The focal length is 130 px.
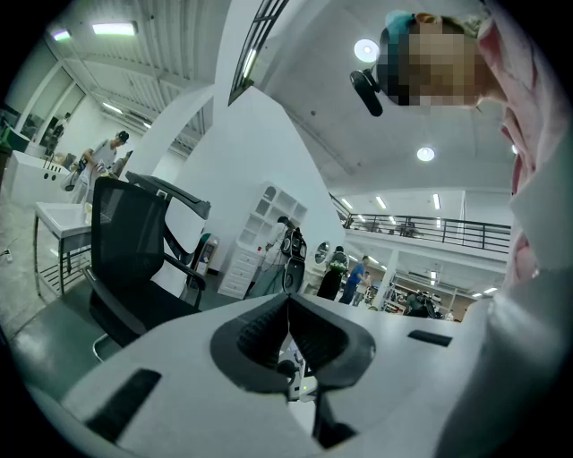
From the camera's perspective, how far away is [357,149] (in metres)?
4.880

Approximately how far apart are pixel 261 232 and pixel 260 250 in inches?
12.25

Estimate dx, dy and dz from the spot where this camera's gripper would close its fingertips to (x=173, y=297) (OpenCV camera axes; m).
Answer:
(-0.703, 0.380, 0.519)

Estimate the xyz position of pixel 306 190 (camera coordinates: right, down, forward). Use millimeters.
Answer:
(428, -781, 2754)

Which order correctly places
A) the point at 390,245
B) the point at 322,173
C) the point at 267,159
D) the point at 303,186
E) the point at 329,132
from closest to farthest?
the point at 267,159 → the point at 303,186 → the point at 390,245 → the point at 329,132 → the point at 322,173

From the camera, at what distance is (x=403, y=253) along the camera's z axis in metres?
3.552

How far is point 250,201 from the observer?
2236 mm

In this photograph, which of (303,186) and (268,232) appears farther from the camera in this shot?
(303,186)

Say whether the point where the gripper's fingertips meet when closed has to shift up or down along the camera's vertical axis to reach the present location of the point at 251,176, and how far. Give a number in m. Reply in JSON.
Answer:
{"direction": "up", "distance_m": 0.925}

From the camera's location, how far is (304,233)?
2.826 meters

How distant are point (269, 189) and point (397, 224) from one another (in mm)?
5395

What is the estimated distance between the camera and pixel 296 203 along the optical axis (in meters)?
2.470

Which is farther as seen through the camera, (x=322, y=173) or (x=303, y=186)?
(x=322, y=173)

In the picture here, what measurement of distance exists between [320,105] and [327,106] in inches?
10.59

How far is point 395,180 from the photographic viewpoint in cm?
457.5

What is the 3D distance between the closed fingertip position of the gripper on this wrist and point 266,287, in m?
1.676

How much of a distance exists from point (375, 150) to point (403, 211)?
11.537 feet

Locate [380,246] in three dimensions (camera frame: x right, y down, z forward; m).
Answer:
(3.327, 0.679, 4.151)

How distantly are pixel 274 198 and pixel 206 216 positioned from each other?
1.372m

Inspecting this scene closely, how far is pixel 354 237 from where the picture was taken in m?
5.218

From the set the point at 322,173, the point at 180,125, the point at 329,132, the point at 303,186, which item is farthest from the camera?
the point at 322,173

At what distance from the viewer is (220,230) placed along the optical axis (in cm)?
206.6

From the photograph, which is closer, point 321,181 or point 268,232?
point 268,232

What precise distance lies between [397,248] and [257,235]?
436.1cm

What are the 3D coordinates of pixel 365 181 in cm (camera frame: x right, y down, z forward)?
(386.6, -224.9, 582.6)

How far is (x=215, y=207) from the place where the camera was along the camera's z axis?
78.55 inches

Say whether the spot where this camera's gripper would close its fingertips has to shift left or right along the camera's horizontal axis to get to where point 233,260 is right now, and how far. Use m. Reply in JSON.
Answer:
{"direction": "left", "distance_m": 0.714}
